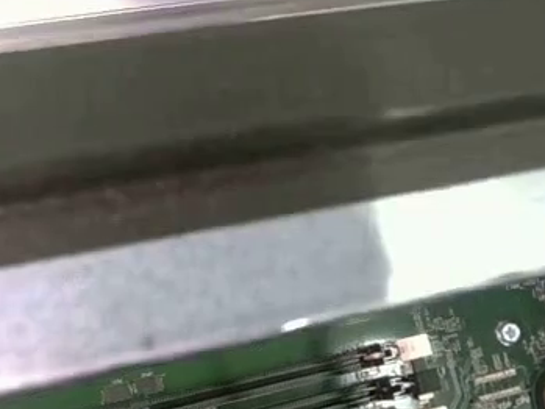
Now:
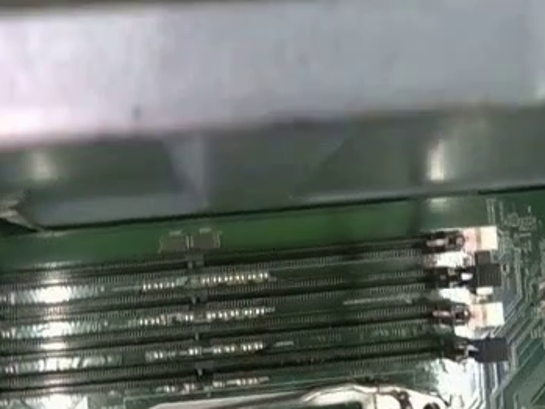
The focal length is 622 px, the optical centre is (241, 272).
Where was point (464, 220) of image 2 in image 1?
[395, 331]
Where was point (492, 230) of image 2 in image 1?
[423, 337]
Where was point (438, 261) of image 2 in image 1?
[377, 373]
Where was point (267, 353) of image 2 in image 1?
out of view
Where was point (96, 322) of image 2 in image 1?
out of view
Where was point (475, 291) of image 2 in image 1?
[418, 397]
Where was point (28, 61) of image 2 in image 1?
[36, 306]
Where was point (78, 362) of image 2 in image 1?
out of view
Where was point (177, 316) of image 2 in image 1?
out of view
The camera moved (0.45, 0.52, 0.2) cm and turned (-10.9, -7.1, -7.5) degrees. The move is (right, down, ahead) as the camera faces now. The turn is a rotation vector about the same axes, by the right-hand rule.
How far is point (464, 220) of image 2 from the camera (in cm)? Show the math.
Match in image 1: (395, 331)
Lens distortion: small
Without the rotation = (395, 331) rotated by (10.9, 7.1, 7.5) degrees = (478, 238)
Parallax in y = 238 - 220 = 18 px
Pixels from centre = 238 - 272 = -34 px
Depth = (focal length * move down - pixels from centre * move ahead) / parallax = (622 * 0.52 - (-34) * 0.2) / 18 = (323.44 - (-6.8)) / 18 = 330.24 / 18 = 18.3 cm
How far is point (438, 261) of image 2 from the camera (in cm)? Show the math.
Match in image 1: (377, 373)
Lens distortion: small
Without the rotation = (377, 373) rotated by (10.9, 7.1, 7.5) degrees = (451, 278)
Parallax in y = 278 - 261 = 17 px
Pixels from centre = 278 - 272 = 6 px
Depth = (focal length * move down - pixels from centre * move ahead) / parallax = (622 * 0.52 - 6 * 0.2) / 17 = (323.44 - 1.2) / 17 = 322.24 / 17 = 19.0 cm
